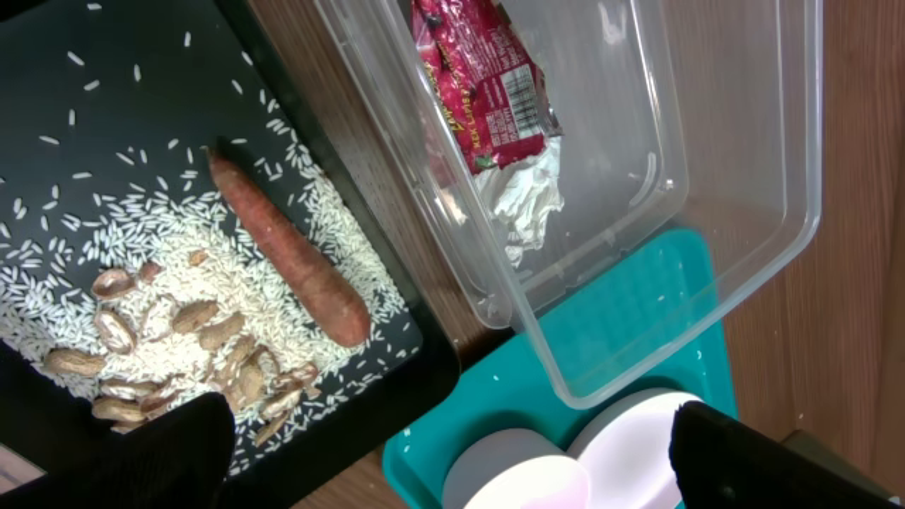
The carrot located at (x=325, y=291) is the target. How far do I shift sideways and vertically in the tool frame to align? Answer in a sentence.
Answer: To line the gripper up with the carrot located at (x=325, y=291) in its own frame, it should move 2.7 inches to the left and 2.1 inches down.
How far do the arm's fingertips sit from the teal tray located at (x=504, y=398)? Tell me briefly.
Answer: My estimate: 10.8 inches.
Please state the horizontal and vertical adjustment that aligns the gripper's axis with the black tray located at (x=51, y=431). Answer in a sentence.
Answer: Move the gripper 7.9 inches to the left and 4.2 inches down.
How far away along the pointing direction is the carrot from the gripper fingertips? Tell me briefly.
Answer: 5.5 inches ahead.
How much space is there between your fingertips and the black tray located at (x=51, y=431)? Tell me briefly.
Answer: 9.6 inches from the fingertips.
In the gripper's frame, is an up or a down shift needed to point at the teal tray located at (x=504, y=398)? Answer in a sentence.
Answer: For pointing at the teal tray located at (x=504, y=398), the required vertical shift in the gripper's frame is down.
